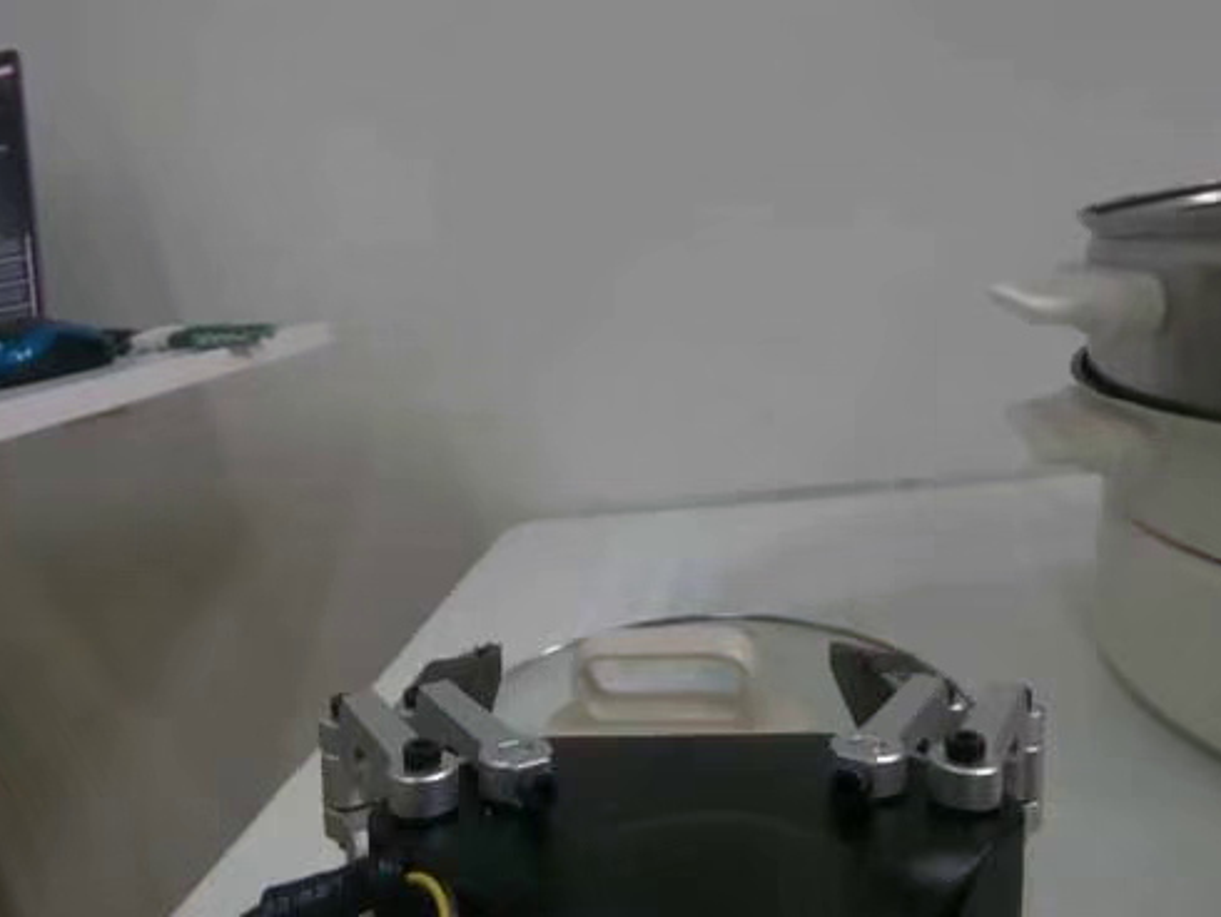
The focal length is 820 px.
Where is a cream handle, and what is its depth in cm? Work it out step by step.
Location: (1107, 300)
Edges: (990, 289), (1163, 310)
Size in pixels = √((1163 - 990)² + (310 - 289)²) = 174 px
Physical size ≈ 7.1 cm
Distance from the camera = focal length × physical size / size in pixels = 820 × 7.1 / 174 = 33.5 cm
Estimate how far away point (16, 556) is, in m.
0.90
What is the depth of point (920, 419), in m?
0.67
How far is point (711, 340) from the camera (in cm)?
68.8
